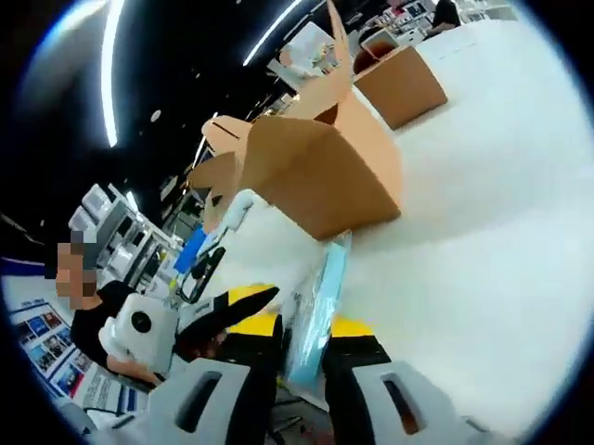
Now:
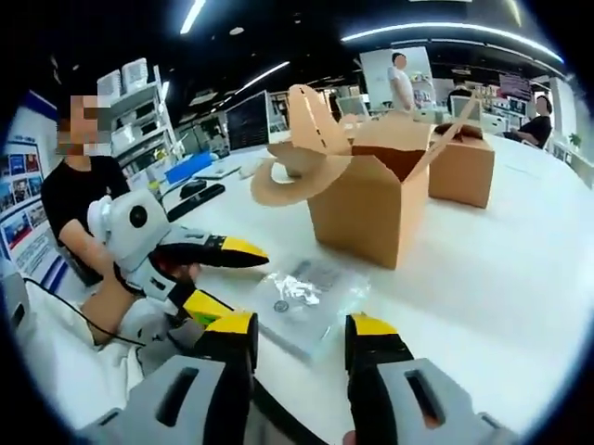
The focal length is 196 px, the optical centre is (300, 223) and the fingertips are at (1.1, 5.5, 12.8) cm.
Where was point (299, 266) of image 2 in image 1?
[310, 274]
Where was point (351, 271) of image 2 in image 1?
[360, 245]
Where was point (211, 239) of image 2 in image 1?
[216, 302]
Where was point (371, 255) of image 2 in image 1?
[369, 219]
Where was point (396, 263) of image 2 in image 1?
[398, 209]
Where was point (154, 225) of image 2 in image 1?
[161, 321]
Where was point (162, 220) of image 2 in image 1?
[166, 311]
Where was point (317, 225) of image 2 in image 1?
[307, 226]
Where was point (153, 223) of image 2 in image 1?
[159, 320]
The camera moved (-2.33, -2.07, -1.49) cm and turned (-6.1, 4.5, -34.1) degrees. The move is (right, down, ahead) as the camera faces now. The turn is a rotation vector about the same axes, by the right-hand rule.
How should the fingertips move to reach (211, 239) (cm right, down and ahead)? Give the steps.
Same point in image 1: (216, 302)
Lens distortion: too large to triangulate
Depth: about 18.8 cm
Right of the camera: about -9.3 cm
Down from the camera: about 1.7 cm
From the fingertips = (right, down, depth) - fingertips = (-9.3, 1.7, 18.8) - (1.1, 5.5, 12.8) = (-10.4, -3.8, 6.0) cm
Between the fingers? no
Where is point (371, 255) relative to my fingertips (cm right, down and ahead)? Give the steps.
Same point in image 1: (369, 219)
Lens distortion: small
With the camera's turn undone = (369, 219) rotated by (6.1, -4.5, 34.1) degrees = (349, 234)
Shift in x = 349 - 371 = -22 px
Pixels from centre = 349 - 300 = 49 px
Depth = (focal length * move right - pixels from centre * move ahead) / shift = (196 * (-2.33) - 49 * (-1.49)) / (-22) = (-456.68 - (-73.01)) / (-22) = -383.67 / (-22) = 17.4 cm
Right of the camera: about 6.7 cm
Down from the camera: about 3.0 cm
From the fingertips = (right, down, depth) - fingertips = (6.7, 3.0, 17.4) - (1.1, 5.5, 12.8) = (5.6, -2.5, 4.6) cm
Between the fingers? no
